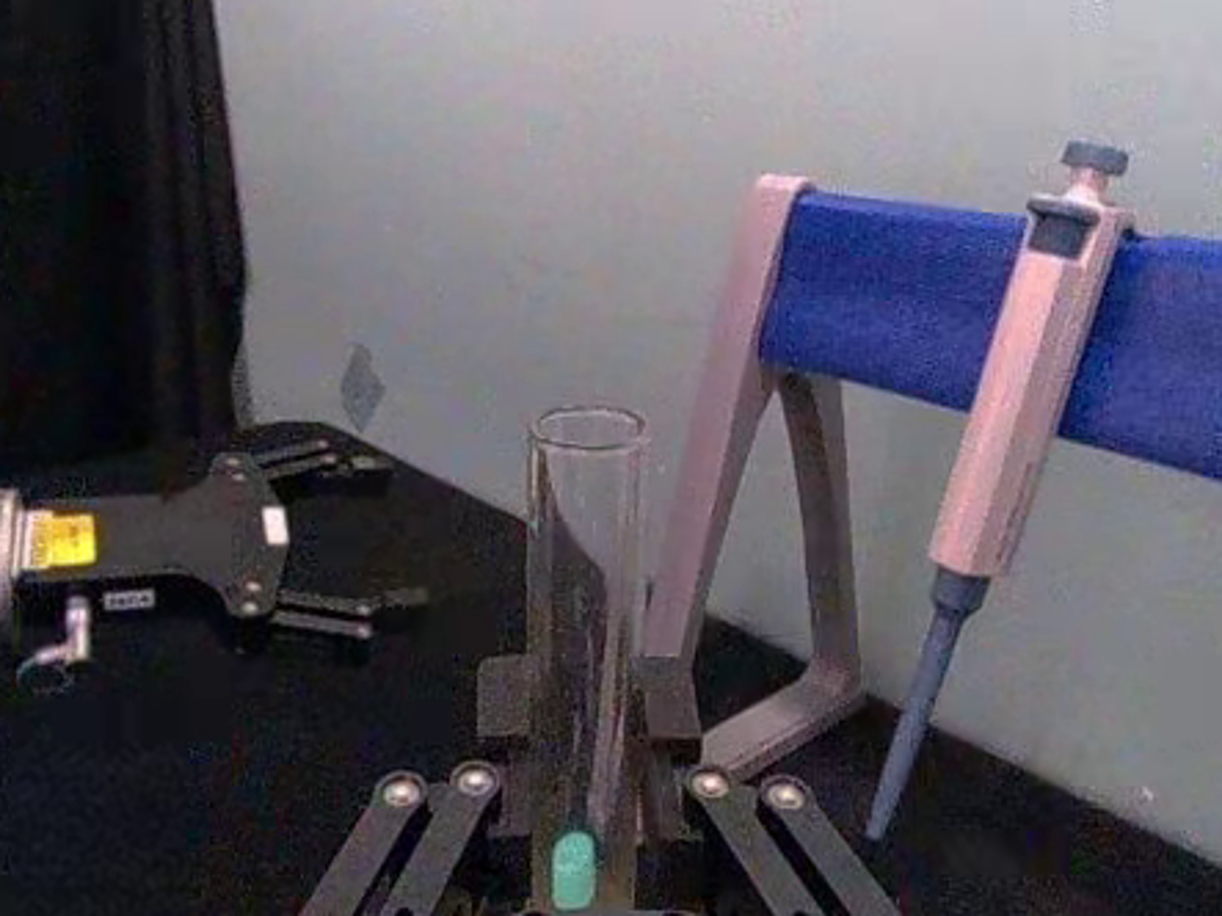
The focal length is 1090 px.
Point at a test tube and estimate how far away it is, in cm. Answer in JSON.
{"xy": [586, 453], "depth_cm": 13.4}
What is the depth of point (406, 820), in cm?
12.9
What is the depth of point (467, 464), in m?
0.82
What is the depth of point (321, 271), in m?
0.94
